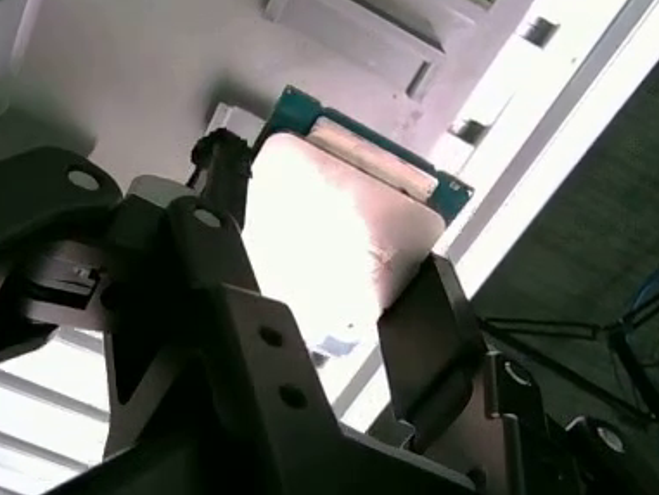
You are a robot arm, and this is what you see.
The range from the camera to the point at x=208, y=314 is 8.9 cm.
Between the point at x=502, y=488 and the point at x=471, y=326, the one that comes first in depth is the point at x=502, y=488.
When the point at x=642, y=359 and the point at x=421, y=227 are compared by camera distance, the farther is the point at x=642, y=359.
